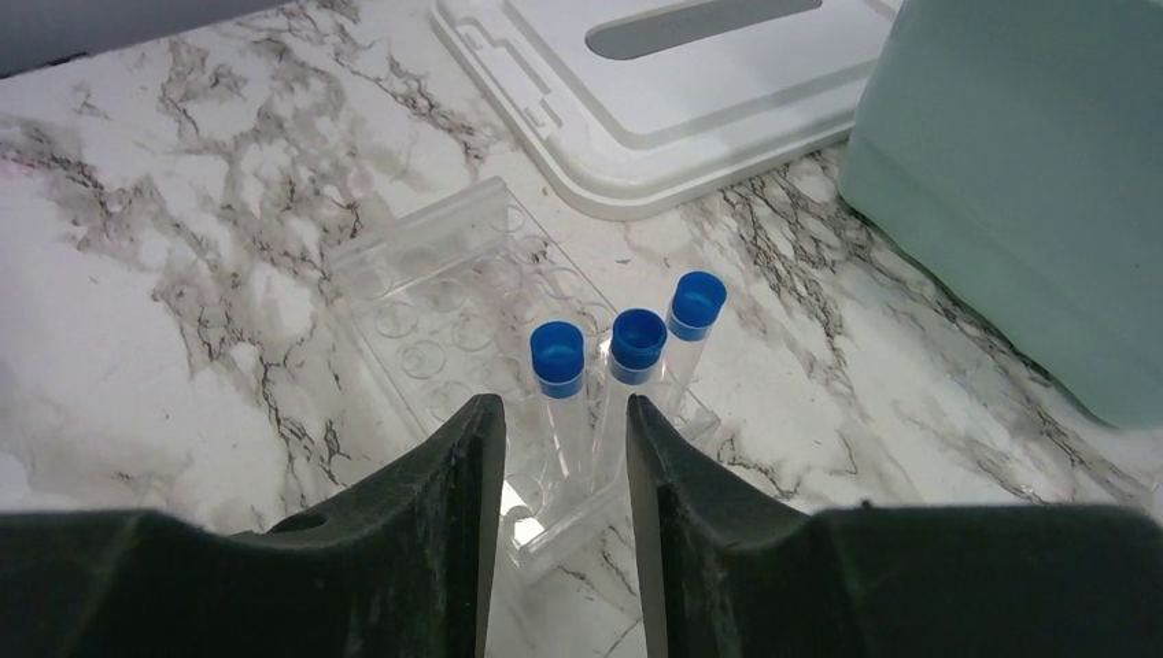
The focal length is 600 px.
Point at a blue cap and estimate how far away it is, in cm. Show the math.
Position in the image: (554, 342)
Opposite edges: (554, 321), (561, 397)
Size in pixels = sqrt((561 - 554)**2 + (397 - 321)**2) = 76 px
Real size ~ 1.9 cm
Distance from the camera = focal length * real size / size in pixels = 600 * 1.9 / 76 = 15.0 cm
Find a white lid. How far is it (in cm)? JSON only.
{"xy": [648, 129], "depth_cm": 29.4}
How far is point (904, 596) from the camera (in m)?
0.031
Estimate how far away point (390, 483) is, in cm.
8.9
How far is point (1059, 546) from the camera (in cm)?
3.2
